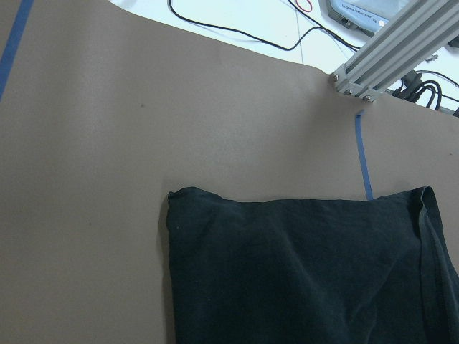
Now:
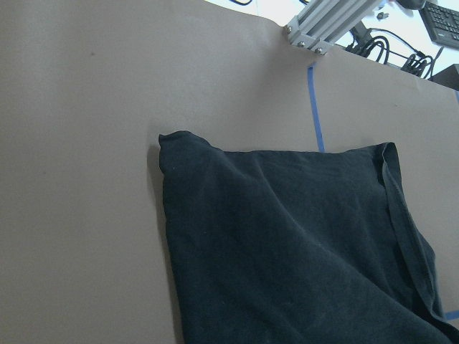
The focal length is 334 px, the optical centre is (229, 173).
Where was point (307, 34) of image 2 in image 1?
[355, 82]
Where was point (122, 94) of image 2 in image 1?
[168, 144]
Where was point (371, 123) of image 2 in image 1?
[425, 173]
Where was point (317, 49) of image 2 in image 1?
[365, 96]
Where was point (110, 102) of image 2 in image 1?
[157, 152]
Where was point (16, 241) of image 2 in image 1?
[58, 295]
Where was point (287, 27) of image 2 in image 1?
[333, 75]
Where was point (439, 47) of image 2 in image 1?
out of view
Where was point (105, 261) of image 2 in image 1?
[142, 319]
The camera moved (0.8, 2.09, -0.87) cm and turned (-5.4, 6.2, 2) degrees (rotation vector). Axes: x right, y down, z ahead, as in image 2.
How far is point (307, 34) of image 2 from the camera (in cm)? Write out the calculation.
Same point in image 1: (355, 82)
Lens distortion: small
Corrected for the turn = (355, 82) rotated by (5.4, -6.2, -2) degrees = (315, 47)
Disparity in y = 47 - 34 = 13 px
Pixels from centre = 47 - 173 = -126 px
Depth = (focal length * move down - pixels from centre * move ahead) / disparity = (334 * 2.09 - (-126) * (-0.87)) / 13 = (698.06 - 109.62) / 13 = 588.44 / 13 = 45.3 cm
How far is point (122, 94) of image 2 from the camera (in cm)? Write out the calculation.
Same point in image 1: (168, 144)
Lens distortion: small
Corrected for the turn = (168, 144) rotated by (5.4, -6.2, -2) degrees = (127, 114)
Disparity in y = 114 - 94 = 20 px
Pixels from centre = 114 - 173 = -59 px
Depth = (focal length * move down - pixels from centre * move ahead) / disparity = (334 * 2.09 - (-59) * (-0.87)) / 20 = (698.06 - 51.33) / 20 = 646.73 / 20 = 32.3 cm
